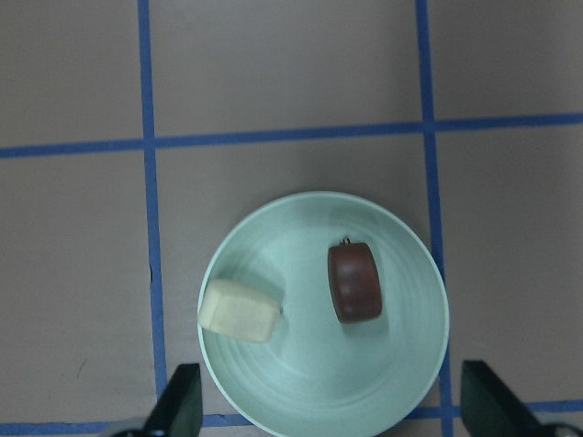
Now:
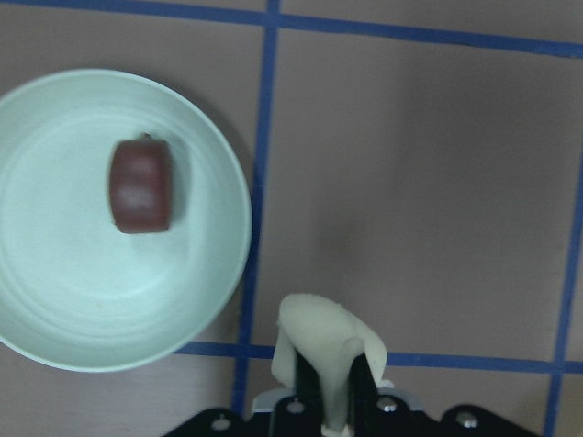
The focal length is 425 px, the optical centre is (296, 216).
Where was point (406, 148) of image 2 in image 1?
[561, 215]
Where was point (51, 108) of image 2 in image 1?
[267, 229]
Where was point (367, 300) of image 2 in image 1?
[550, 353]
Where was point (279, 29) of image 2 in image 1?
[436, 134]
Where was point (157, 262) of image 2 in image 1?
[363, 343]
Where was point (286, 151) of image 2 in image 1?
[458, 234]
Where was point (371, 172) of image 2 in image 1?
[534, 240]
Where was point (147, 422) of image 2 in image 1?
out of view
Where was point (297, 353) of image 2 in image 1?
on the gripper
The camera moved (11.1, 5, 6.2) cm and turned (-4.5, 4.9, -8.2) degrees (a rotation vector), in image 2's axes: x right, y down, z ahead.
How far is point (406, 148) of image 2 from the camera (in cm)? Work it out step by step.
Same point in image 1: (561, 215)
Lens distortion: small
With the camera's turn undone = (561, 215) rotated by (4.5, -4.9, 8.2) degrees = (513, 216)
Parallax in x = 513 - 406 = 107 px
Pixels from centre = 513 - 296 = 217 px
Depth = (focal length * move right - pixels from centre * move ahead) / parallax = (425 * 11.1 - 217 * 6.2) / 107 = (4717.5 - 1345.4) / 107 = 3372.1 / 107 = 31.5 cm
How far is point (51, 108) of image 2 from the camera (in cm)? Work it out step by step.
Same point in image 1: (267, 229)
Lens distortion: small
With the camera's turn undone = (267, 229) rotated by (4.5, -4.9, 8.2) degrees = (231, 189)
Parallax in x = 231 - 51 = 180 px
Pixels from centre = 231 - 296 = -65 px
Depth = (focal length * move right - pixels from centre * move ahead) / parallax = (425 * 11.1 - (-65) * 6.2) / 180 = (4717.5 - (-403)) / 180 = 5120.5 / 180 = 28.4 cm
